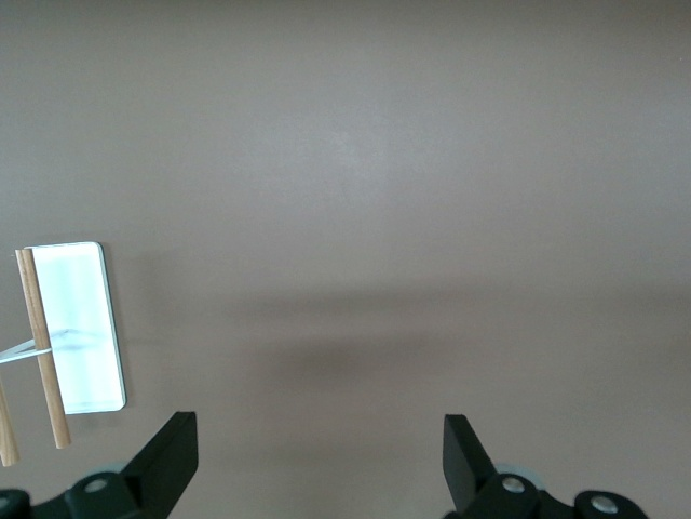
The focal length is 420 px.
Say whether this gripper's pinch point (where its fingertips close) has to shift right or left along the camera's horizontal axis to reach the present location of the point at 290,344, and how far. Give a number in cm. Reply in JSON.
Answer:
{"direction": "left", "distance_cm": 7.0}

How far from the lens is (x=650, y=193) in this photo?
21.32 inches

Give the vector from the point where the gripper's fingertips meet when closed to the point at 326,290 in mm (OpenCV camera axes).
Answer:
(-20, -27, 402)

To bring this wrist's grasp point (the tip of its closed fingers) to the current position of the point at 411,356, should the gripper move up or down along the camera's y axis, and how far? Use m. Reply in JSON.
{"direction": "down", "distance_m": 0.065}

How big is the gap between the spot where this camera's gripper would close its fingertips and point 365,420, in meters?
0.461

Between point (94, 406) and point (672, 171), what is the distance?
33.14 inches

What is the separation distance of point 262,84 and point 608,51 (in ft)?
1.421

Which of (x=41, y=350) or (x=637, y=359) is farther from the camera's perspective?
(x=637, y=359)

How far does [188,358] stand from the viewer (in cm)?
58.4

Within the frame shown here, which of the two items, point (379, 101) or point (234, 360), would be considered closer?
point (379, 101)

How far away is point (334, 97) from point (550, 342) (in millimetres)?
437

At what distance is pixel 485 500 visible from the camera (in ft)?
0.327

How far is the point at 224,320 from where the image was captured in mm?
575

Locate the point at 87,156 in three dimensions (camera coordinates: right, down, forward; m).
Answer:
(-0.341, -0.141, 0.542)

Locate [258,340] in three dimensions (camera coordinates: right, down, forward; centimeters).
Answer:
(-12.5, 10.5, 57.8)

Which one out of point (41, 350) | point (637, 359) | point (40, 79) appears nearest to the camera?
point (41, 350)

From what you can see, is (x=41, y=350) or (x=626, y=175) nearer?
(x=41, y=350)

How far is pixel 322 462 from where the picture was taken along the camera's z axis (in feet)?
1.989

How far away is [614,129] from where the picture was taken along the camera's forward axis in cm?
53.0

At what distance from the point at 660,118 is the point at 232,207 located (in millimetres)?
560

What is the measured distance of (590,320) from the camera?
22.41 inches

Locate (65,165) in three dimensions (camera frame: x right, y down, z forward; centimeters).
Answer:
(-37.2, -12.9, 54.5)

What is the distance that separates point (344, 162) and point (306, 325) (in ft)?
0.737

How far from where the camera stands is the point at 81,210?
0.553 meters

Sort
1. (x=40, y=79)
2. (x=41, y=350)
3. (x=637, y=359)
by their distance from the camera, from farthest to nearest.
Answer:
(x=637, y=359)
(x=40, y=79)
(x=41, y=350)

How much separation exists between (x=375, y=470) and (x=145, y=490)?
557mm

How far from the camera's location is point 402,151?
53.7 cm
